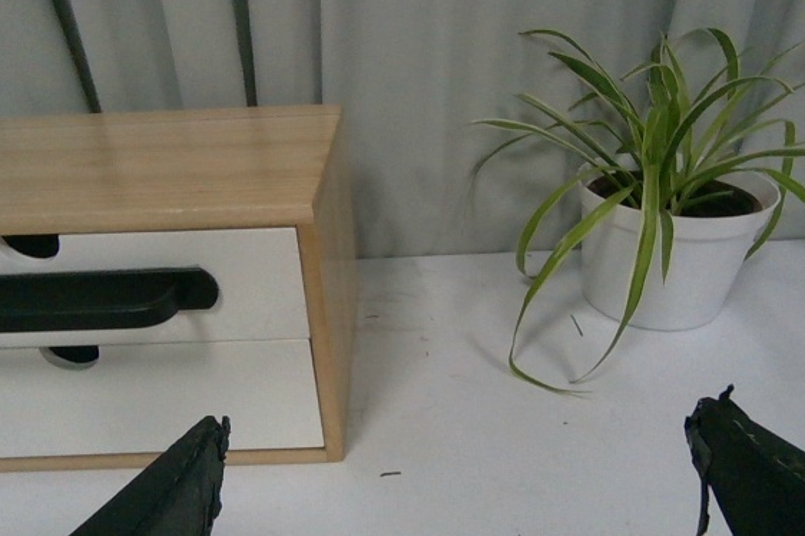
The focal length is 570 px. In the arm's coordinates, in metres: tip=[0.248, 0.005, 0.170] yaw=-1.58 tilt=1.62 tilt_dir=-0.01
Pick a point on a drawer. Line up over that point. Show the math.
Drawer: pixel (6, 404)
Going straight down, the gripper lands: below the picture
Error right in the picture ≈ -0.283 m
Error up in the picture ≈ 0.235 m
Picture right, in the arm's axes = (cos(yaw), sin(yaw)) = (cos(-1.58), sin(-1.58)) = (-0.009, -1.000)
Picture up, in the arm's axes = (-sin(yaw), cos(yaw)) = (1.000, -0.009)
Move = error right × picture right + error up × picture up = -0.283 × (-0.009, -1.000) + 0.235 × (1.000, -0.009) = (0.238, 0.281) m
Target = tip + move = (0.248, 0.005) + (0.238, 0.281) = (0.486, 0.286) m
Length of the move = √(0.238² + 0.281²) = 0.368 m
Lined up before moving (within 0.02 m)? 0.368 ≥ 0.02, so no
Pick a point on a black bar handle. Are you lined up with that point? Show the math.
Black bar handle: pixel (123, 298)
Going straight down, the gripper lands: below the picture
Error right in the picture ≈ -0.163 m
Error up in the picture ≈ 0.208 m
Picture right, in the arm's axes = (cos(yaw), sin(yaw)) = (cos(-1.58), sin(-1.58)) = (-0.009, -1.000)
Picture up, in the arm's axes = (-sin(yaw), cos(yaw)) = (1.000, -0.009)
Move = error right × picture right + error up × picture up = -0.163 × (-0.009, -1.000) + 0.208 × (1.000, -0.009) = (0.209, 0.161) m
Target = tip + move = (0.248, 0.005) + (0.209, 0.161) = (0.457, 0.166) m
Length of the move = √(0.209² + 0.161²) = 0.264 m
Lined up (within 0.02 m)? 0.264 ≥ 0.02, so no
